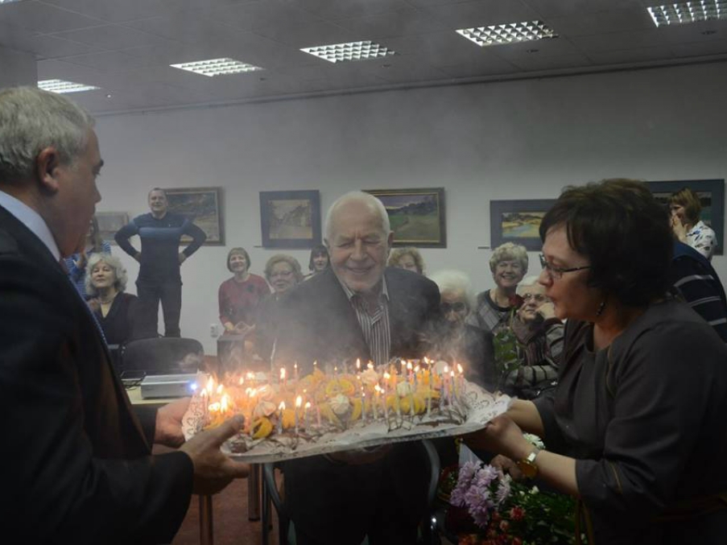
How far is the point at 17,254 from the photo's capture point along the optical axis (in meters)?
1.05

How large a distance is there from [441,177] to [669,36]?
97.0 inches

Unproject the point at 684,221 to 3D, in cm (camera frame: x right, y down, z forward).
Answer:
(187, -30, 394)

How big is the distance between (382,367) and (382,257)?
0.38 meters

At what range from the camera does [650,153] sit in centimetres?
611

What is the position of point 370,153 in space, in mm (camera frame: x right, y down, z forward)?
(74, -1215, 6891)

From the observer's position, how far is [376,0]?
4.26m

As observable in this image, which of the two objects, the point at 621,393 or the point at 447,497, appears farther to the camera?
the point at 447,497

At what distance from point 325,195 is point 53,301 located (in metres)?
6.20

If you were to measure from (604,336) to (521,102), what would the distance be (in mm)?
5229

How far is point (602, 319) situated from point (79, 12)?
13.5 ft

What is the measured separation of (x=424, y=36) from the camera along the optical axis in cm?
507

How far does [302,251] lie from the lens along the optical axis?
7307 mm

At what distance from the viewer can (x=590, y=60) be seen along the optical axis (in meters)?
5.89

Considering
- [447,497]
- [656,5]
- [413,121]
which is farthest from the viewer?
[413,121]

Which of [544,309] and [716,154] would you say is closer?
[544,309]

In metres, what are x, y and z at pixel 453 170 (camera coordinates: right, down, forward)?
(0.91, -1.03, 6.81)

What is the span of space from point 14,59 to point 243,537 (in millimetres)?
4229

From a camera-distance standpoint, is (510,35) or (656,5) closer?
(656,5)

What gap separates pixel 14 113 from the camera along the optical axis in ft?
3.92

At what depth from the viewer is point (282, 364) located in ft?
7.76

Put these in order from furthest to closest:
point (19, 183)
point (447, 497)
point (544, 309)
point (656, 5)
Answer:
point (656, 5), point (544, 309), point (447, 497), point (19, 183)

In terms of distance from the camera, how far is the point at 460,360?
9.44 feet
